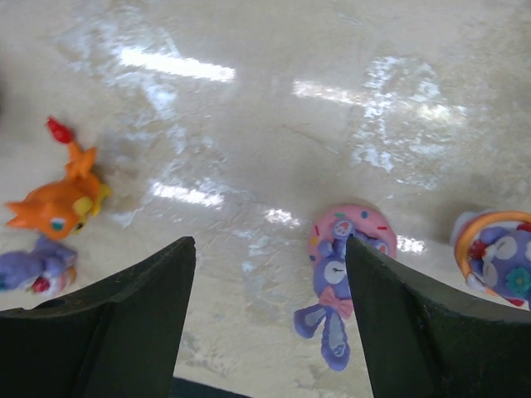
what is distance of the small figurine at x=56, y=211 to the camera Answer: 0.211 m
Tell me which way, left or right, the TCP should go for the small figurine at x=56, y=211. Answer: left
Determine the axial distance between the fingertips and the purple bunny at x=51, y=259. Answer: 0.051 m
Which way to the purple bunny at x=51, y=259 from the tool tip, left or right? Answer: left
